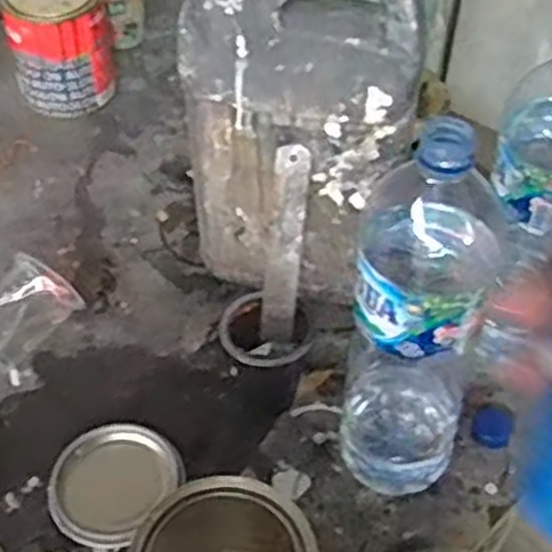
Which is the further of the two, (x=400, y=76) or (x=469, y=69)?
(x=469, y=69)

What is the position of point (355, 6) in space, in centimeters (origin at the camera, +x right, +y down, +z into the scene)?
(5.8, -19.9, 62.3)

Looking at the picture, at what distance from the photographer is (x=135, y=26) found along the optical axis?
3.364 feet

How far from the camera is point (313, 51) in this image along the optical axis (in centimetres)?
60.3

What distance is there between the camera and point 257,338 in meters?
0.69

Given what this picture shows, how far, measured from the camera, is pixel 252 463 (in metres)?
0.69

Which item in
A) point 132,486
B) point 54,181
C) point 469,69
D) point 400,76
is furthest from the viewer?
point 469,69

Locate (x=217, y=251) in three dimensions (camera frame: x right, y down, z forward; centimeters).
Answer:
(-5.3, -2.3, 76.5)

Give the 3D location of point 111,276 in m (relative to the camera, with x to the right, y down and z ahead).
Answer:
(-0.159, 0.000, 0.817)

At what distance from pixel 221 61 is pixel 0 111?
449 millimetres

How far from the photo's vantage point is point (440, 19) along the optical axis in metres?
2.02

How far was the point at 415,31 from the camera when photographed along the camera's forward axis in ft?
1.92

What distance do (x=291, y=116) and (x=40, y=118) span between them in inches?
17.39

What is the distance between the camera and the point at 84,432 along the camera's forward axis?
0.69 m

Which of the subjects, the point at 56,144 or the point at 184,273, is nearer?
the point at 184,273

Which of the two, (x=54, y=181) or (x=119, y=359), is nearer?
(x=119, y=359)

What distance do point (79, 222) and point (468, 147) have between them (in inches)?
19.35

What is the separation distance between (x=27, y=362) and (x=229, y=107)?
300mm

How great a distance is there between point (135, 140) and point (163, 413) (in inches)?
13.92

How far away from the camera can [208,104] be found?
62.9cm

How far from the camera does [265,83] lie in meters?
0.61

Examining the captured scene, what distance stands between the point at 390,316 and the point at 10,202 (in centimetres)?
50.4

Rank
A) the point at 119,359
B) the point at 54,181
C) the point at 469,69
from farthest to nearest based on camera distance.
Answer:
the point at 469,69 → the point at 54,181 → the point at 119,359
